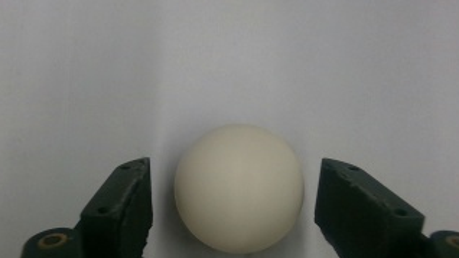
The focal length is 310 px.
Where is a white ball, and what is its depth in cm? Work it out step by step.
Pixel: (238, 183)
Opposite edges: (238, 124), (238, 252)
Apparent size = 252 - 124 = 128 px
Real size: about 3.9 cm
Depth = focal length * real size / apparent size = 310 * 3.9 / 128 = 9.4 cm
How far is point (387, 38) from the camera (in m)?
0.130
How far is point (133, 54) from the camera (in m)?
0.134
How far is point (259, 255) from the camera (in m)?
0.123
